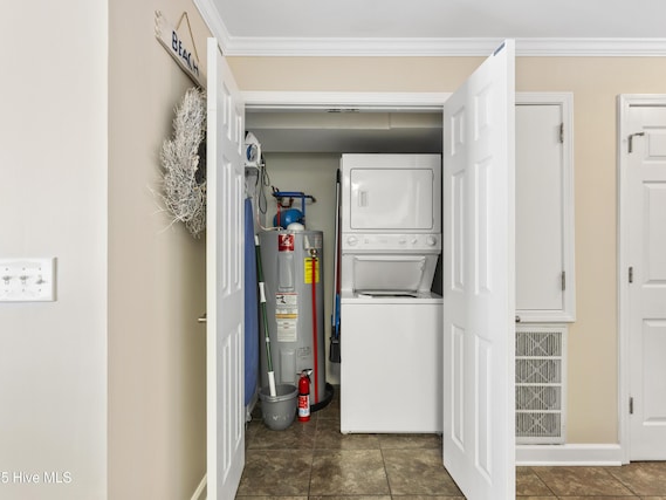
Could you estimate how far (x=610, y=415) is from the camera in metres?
2.29

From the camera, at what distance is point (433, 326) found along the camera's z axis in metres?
2.61

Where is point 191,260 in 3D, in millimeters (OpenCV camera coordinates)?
(-660, 50, 1839)

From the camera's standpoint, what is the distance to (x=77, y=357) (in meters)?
1.17

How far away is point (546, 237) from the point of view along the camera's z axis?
2.28 m

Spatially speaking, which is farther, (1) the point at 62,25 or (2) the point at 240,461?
(2) the point at 240,461

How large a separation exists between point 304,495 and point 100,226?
1.67m

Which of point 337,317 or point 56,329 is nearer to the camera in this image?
point 56,329

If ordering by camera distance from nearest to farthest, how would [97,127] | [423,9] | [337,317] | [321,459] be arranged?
[97,127] < [423,9] < [321,459] < [337,317]

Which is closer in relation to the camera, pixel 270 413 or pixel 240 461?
pixel 240 461

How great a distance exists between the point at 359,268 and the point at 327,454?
127 centimetres

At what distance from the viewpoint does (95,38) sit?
3.84 feet

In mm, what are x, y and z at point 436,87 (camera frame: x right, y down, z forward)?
(611, -963, 2303)

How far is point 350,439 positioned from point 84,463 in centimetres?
178

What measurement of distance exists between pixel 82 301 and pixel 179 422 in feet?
2.58

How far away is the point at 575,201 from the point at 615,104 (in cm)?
63

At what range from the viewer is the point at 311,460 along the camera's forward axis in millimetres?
2356

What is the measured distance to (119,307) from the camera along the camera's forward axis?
48.5 inches

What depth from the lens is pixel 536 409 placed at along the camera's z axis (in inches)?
91.2

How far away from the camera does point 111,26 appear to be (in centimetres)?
118

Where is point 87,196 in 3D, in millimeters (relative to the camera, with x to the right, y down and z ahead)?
(-727, -159, 1173)

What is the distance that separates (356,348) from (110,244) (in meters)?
1.81

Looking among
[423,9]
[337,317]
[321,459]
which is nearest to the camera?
[423,9]
